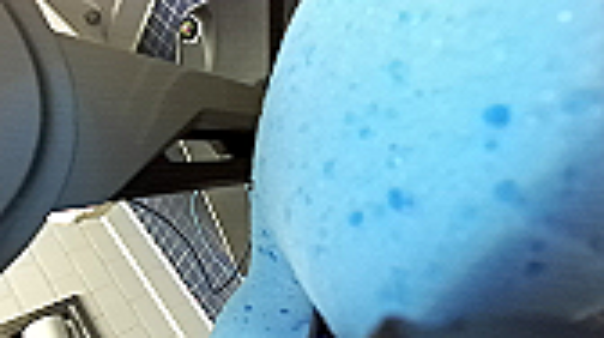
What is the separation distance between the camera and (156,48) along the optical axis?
3.232 ft

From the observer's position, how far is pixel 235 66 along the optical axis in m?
0.556

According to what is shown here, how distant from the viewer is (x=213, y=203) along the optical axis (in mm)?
574
